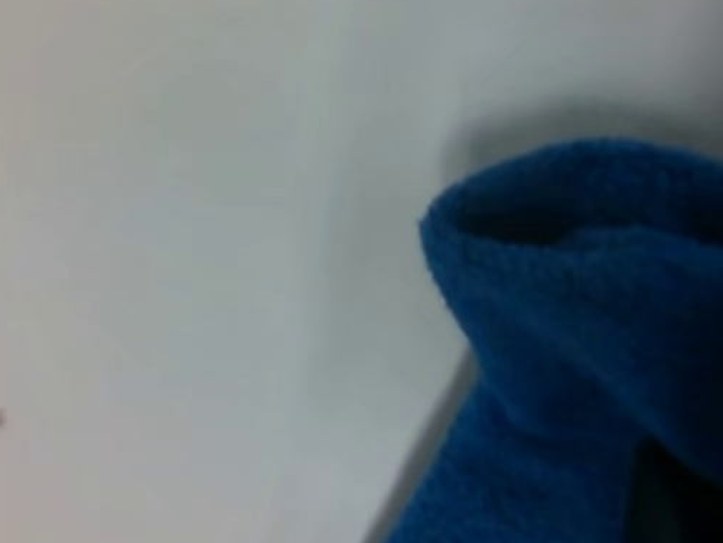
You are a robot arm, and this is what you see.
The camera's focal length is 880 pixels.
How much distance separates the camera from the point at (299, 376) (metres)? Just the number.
0.157
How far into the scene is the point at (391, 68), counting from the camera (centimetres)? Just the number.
13.1
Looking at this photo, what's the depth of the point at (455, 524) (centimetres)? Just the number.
13.6
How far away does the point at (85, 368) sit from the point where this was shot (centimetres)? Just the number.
16.3
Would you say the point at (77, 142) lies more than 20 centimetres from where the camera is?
no
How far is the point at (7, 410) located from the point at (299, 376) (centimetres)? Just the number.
5.8
